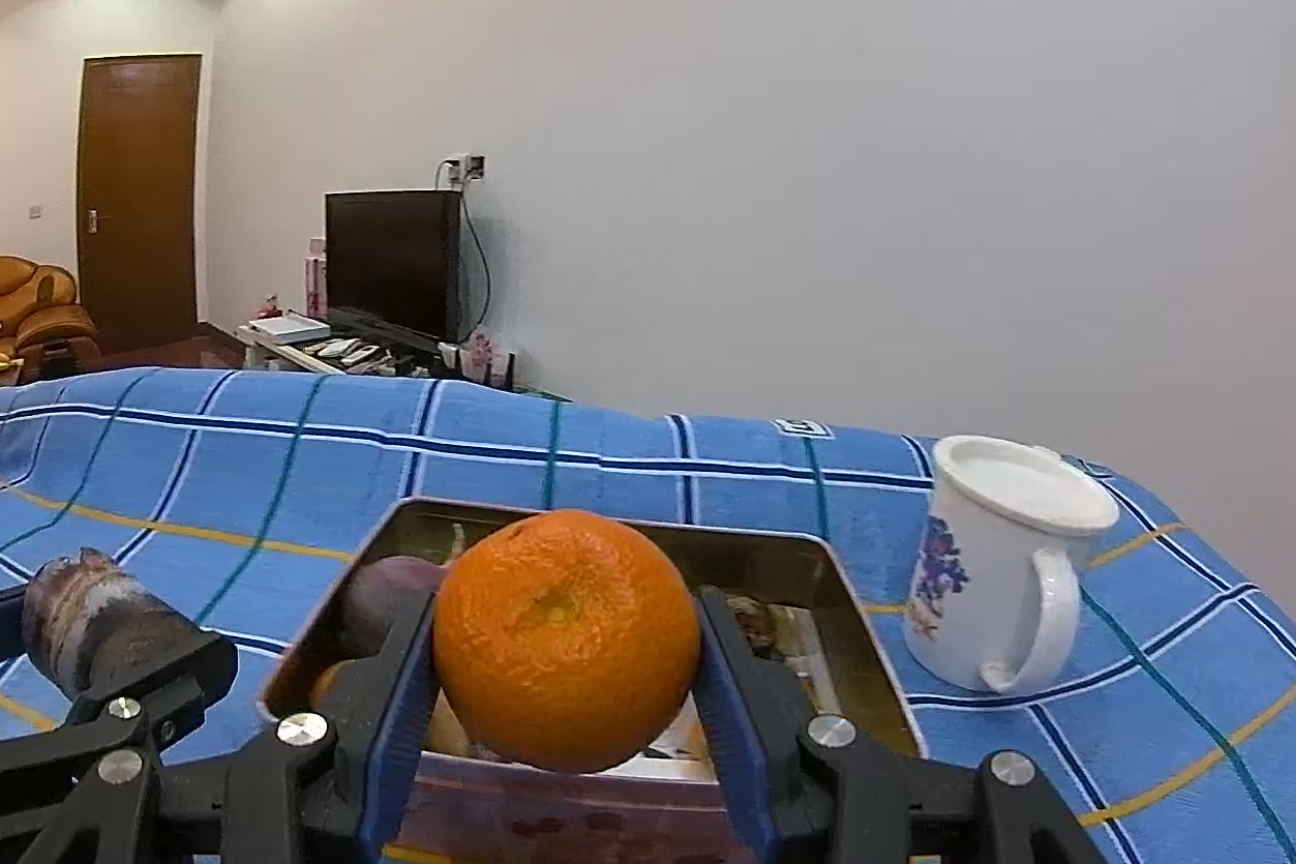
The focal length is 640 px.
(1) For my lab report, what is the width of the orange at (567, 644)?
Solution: Best guess: 4 centimeters.
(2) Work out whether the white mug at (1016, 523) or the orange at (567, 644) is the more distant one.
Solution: The white mug is further.
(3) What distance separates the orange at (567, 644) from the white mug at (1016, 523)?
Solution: ~21 centimeters
